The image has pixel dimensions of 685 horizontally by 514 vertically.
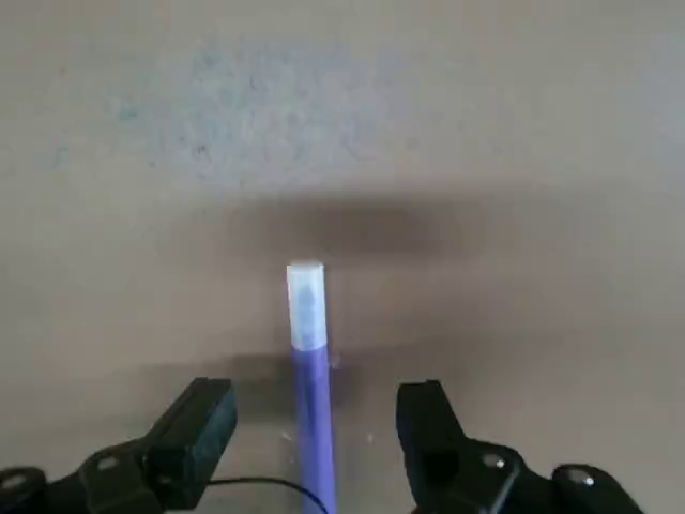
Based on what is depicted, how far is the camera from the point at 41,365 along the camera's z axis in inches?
7.30

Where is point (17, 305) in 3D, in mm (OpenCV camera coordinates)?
(-144, 19, 180)

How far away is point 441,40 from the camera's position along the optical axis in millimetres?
160

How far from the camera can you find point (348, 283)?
7.07 inches

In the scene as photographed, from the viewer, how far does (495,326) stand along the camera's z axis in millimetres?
185

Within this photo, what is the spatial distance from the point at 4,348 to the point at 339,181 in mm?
167

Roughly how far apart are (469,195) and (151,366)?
159 mm

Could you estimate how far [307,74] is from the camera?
162 mm

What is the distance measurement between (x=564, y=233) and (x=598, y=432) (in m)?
0.100

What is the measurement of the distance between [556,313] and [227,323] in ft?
0.479

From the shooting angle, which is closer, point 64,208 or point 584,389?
point 64,208

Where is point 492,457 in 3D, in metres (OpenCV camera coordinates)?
(0.034, 0.045, 0.095)

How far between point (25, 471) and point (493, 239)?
0.168 metres

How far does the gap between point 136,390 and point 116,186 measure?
9.2 centimetres

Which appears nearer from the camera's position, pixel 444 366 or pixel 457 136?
pixel 457 136

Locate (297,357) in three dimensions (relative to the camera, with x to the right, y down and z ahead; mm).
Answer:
(-21, 42, 181)

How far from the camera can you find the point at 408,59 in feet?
0.530

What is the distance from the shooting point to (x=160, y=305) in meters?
0.180

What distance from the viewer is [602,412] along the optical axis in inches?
7.65

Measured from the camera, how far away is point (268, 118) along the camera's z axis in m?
0.165
